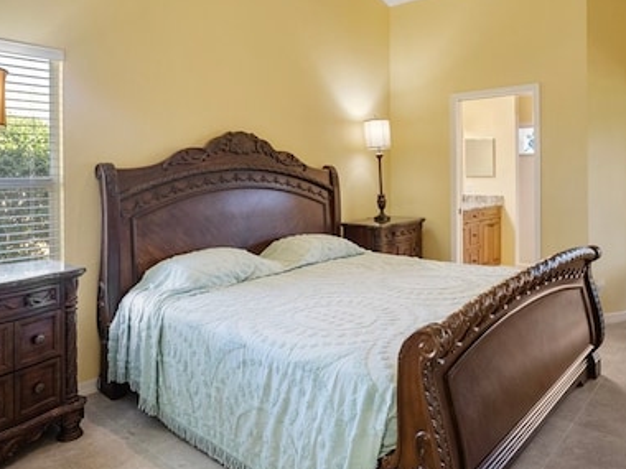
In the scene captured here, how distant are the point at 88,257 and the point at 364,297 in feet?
5.64

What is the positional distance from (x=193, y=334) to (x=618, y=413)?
7.66 feet

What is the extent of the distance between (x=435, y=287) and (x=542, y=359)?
66cm

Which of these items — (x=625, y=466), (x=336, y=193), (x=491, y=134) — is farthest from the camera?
(x=491, y=134)

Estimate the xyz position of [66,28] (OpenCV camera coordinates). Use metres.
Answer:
(-1.45, -1.22, 2.79)

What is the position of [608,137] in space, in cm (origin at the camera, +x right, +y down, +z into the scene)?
(256, -84, 394)

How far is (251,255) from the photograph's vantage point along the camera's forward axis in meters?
3.23

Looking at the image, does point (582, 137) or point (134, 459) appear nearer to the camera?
point (134, 459)

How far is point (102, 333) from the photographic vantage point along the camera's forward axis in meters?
2.99

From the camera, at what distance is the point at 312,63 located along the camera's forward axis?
13.9 ft

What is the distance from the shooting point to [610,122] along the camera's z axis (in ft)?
12.9

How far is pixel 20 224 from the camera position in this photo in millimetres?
2768

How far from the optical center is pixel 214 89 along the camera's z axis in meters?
3.53

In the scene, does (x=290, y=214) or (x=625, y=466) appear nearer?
(x=625, y=466)

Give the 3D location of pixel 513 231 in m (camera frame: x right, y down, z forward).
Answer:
(2.78, -0.06, 6.47)

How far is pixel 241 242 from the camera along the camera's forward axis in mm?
3621

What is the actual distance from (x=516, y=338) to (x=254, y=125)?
257 cm

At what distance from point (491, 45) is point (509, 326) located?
319cm

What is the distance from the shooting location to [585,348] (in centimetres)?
290

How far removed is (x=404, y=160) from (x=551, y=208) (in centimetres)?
160

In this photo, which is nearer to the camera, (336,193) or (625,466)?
(625,466)

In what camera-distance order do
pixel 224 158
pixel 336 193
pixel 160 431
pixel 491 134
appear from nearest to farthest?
pixel 160 431 → pixel 224 158 → pixel 336 193 → pixel 491 134

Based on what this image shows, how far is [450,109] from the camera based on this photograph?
182 inches
